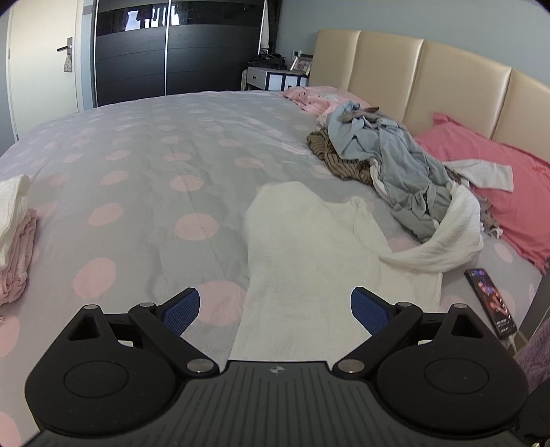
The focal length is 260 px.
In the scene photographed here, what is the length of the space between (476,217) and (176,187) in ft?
1.960

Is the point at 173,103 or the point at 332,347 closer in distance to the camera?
the point at 332,347

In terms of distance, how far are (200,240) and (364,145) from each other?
44.6 centimetres

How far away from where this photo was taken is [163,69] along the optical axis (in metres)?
1.827

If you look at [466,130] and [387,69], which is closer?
[466,130]

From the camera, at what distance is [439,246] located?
0.321m

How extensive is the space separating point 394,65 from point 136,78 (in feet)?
6.848

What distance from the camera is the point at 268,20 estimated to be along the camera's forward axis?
1896 millimetres

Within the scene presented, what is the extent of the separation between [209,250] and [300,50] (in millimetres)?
2143

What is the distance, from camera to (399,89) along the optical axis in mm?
1020

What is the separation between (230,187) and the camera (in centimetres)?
49.8

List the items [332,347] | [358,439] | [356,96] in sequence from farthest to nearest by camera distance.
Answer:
[356,96], [332,347], [358,439]

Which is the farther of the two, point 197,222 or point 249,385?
point 197,222

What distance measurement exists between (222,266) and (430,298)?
0.298m

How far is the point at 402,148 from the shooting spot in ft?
1.680

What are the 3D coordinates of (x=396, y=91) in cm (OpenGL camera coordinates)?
(59.7, 68.7, -104.2)

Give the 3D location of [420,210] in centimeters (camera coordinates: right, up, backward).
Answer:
(27.4, 3.5, -43.2)

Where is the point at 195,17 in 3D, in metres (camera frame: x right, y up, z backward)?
(-0.736, 1.903, -1.621)

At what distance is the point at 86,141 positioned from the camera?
65.5cm

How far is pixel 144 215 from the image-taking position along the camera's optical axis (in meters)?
0.392

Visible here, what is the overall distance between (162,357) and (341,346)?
234 millimetres

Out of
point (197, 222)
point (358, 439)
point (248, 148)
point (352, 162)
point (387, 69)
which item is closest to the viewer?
point (358, 439)

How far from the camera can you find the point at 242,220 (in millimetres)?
417
